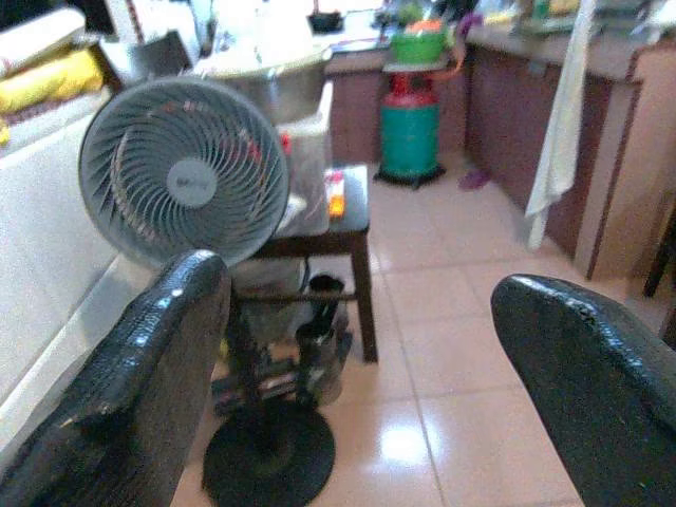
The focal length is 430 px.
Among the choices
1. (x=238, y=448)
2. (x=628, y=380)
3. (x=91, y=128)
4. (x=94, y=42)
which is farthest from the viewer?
(x=238, y=448)

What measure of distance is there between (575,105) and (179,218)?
1.232m

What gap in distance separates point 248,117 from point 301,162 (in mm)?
304

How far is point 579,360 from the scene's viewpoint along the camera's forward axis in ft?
0.241

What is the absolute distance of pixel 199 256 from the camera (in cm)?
9.3

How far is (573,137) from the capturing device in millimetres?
1331

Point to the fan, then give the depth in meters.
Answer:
[186, 180], 0.541 meters

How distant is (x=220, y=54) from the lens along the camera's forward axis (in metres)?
0.854

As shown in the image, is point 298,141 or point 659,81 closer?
point 298,141

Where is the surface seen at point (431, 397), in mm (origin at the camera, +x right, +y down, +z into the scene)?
(219, 358, 1057)

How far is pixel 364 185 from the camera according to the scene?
1.134m

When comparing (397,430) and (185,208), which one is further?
(397,430)

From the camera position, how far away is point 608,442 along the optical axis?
68 millimetres

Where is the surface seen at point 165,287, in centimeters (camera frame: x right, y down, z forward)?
(-3.2, 0.6, 7.7)

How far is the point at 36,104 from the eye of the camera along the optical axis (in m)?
0.644

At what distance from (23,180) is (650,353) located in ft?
2.375

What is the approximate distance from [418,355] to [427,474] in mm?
336

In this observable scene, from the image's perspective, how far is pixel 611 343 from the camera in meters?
0.066
